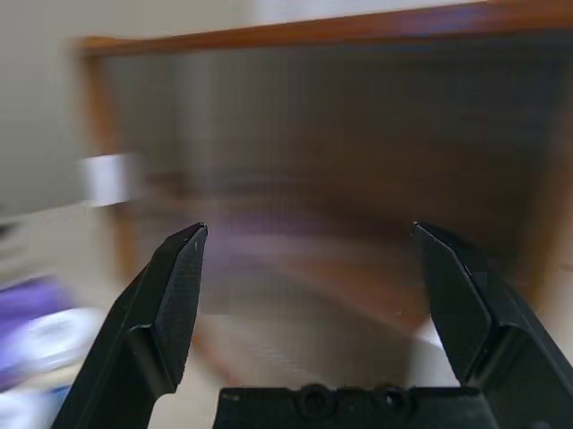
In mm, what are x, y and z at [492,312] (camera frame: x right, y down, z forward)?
(41, 19, 68)

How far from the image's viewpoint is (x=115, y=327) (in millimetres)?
67

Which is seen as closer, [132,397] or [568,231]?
[132,397]

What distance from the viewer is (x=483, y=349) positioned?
70mm

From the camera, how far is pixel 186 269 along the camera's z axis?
0.09m

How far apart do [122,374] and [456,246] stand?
7.9cm

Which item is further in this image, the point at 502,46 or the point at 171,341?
the point at 502,46

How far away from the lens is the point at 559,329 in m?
0.11

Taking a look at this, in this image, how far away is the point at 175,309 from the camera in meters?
0.08

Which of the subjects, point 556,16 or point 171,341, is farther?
point 556,16

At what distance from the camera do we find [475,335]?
73mm

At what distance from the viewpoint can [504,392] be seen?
71 millimetres

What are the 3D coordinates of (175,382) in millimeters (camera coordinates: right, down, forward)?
(-24, 37, 78)

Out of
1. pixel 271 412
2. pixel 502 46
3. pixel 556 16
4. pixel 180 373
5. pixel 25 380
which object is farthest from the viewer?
pixel 25 380

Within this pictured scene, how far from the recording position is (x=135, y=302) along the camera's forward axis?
2.82 inches

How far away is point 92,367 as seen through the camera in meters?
0.06

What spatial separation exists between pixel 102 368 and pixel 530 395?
7.7 centimetres

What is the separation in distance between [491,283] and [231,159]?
0.19m

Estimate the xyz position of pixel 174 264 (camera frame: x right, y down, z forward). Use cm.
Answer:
(-2.5, 1.2, 8.2)

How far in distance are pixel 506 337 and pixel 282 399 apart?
44 millimetres

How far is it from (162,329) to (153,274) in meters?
0.01

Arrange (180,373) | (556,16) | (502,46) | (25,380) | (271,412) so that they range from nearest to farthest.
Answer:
(271,412)
(180,373)
(556,16)
(502,46)
(25,380)

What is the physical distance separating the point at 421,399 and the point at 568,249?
0.08 meters
